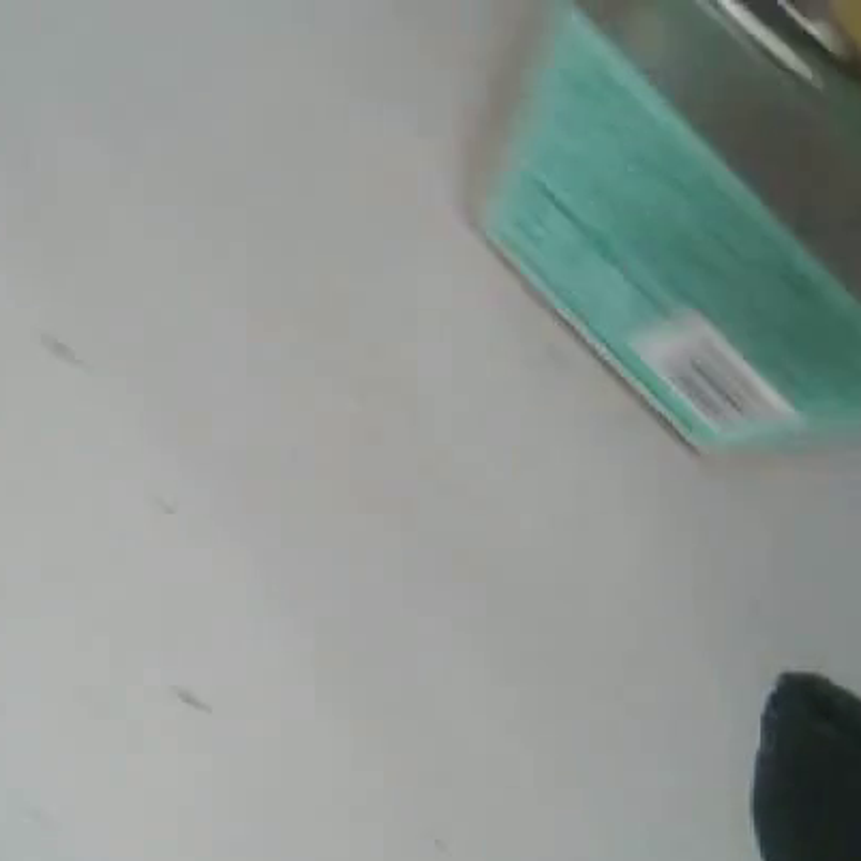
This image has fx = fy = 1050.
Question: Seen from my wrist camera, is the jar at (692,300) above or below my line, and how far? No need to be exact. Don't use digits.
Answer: four centimetres up

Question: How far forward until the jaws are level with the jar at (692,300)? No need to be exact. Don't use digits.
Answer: seven centimetres

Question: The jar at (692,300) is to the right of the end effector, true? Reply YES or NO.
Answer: YES

